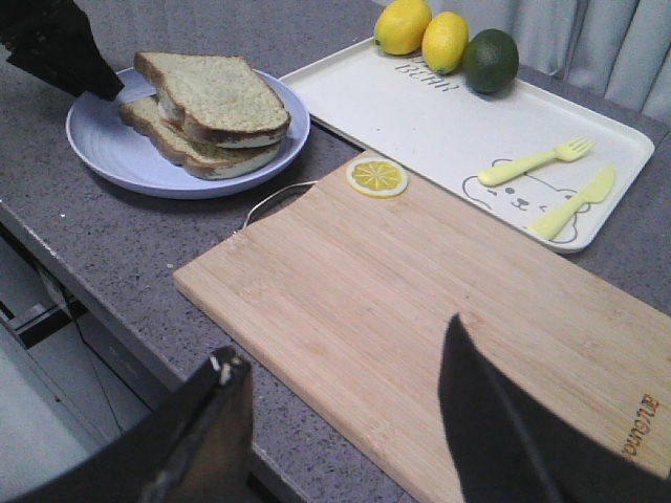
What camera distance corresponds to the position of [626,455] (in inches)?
12.38

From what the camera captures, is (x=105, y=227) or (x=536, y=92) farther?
(x=536, y=92)

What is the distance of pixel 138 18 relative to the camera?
2.329ft

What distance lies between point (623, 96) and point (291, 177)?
471 mm

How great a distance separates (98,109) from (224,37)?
24.9 cm

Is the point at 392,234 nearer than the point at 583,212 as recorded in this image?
Yes

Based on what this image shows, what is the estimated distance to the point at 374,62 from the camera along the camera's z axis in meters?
0.685

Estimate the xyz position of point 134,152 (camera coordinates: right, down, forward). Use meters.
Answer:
(-0.189, -0.083, 0.496)

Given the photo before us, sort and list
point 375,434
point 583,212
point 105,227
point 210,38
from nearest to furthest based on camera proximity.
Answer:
point 375,434 < point 105,227 < point 583,212 < point 210,38

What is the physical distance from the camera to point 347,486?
300 mm

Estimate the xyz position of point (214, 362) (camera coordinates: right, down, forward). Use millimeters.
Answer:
(-23, 24, 102)

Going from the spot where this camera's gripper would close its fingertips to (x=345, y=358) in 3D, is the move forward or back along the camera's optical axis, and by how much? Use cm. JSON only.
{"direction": "forward", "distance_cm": 22.6}

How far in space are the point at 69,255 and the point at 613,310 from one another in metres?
0.419

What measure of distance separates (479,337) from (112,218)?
1.013 feet

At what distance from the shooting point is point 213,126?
0.447 meters

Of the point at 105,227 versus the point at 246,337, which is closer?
the point at 246,337

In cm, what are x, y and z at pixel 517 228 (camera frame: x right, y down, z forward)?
(16.4, -0.9, 45.8)

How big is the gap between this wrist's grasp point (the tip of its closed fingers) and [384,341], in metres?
0.244

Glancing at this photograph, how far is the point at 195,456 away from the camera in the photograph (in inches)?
3.12

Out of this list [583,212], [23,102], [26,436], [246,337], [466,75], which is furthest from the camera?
[26,436]

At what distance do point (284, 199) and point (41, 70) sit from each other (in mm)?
250

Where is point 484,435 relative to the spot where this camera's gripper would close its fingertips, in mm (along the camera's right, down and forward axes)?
(22, 1, -30)

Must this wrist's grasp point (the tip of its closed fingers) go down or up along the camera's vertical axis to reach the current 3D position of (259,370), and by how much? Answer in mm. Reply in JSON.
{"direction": "down", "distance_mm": 56}

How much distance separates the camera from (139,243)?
418mm

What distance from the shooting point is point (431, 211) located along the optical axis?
45.8cm

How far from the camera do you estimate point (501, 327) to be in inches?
14.72

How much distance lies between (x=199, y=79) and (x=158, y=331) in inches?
10.02
